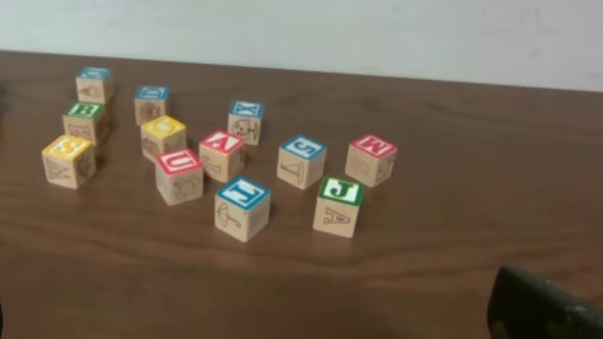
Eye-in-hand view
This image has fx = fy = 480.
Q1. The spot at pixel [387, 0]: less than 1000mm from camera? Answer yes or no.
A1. Yes.

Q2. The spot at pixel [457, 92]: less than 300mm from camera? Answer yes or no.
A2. No.

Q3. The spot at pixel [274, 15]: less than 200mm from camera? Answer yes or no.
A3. No.

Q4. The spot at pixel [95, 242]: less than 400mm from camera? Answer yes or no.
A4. Yes.

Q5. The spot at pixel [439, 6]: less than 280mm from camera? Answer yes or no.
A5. No.

